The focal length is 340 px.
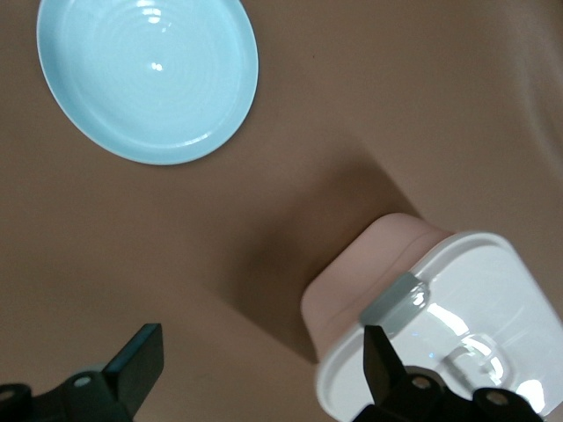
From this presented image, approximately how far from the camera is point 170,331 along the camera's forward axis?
1.379 feet

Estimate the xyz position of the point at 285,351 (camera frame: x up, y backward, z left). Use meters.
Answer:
(-0.193, -0.480, -0.002)

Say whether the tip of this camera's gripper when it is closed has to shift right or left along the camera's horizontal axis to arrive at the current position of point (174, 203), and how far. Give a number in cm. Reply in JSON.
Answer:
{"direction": "left", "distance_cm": 10.9}

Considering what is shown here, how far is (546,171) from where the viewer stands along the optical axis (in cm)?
49.8

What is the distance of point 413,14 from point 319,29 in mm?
111

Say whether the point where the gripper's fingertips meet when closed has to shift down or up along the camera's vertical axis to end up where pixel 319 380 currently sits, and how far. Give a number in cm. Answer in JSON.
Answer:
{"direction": "down", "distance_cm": 9.2}

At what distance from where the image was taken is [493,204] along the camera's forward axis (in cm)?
49.2

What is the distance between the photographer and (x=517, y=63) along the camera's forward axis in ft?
1.39

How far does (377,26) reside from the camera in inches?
14.32

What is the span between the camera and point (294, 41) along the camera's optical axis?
1.136ft

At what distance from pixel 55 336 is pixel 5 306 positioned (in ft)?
0.20

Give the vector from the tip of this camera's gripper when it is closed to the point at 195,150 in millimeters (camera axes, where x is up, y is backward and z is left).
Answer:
(127, -178, 79)

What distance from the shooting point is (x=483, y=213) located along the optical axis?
1.618ft

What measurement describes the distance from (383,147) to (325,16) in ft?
0.52

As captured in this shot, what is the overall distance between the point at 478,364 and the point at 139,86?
1.466ft

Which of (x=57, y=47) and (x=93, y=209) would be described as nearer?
(x=57, y=47)

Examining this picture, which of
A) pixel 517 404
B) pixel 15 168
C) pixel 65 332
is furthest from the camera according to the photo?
pixel 65 332

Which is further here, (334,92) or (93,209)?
(334,92)

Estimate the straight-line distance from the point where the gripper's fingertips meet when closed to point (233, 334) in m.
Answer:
0.30

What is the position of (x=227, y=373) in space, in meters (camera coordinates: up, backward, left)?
(-0.218, -0.466, 0.078)

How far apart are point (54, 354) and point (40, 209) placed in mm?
177

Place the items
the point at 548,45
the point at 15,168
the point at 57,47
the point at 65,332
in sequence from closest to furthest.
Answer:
1. the point at 57,47
2. the point at 15,168
3. the point at 65,332
4. the point at 548,45

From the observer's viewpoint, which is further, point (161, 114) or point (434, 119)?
point (434, 119)

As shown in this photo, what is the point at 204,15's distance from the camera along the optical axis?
0.31 m

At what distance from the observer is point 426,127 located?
420 mm

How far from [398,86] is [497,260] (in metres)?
0.22

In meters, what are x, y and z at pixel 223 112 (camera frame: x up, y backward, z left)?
(0.103, -0.343, 0.062)
